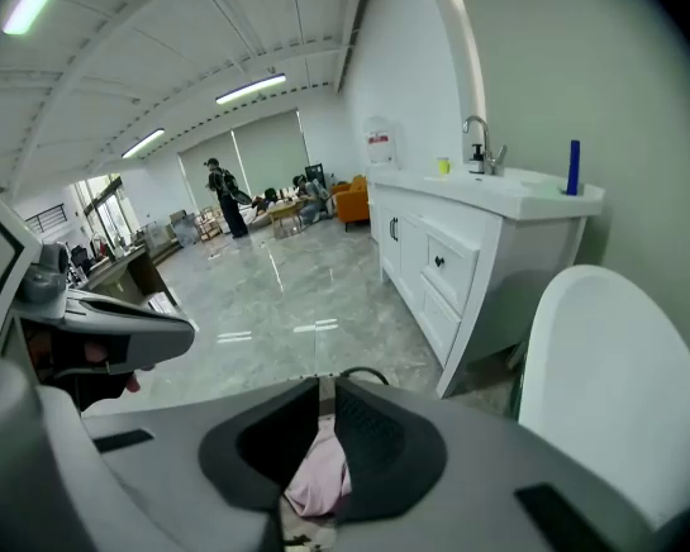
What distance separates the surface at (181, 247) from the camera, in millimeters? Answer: 4406 mm.
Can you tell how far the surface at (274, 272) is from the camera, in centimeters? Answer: 201.6 cm.
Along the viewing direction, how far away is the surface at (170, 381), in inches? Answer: 34.7 in.
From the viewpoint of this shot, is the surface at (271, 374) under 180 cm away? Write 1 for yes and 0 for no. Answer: 1
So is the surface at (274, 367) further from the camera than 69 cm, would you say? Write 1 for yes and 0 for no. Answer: 1
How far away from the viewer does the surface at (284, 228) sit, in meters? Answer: 3.627 m.
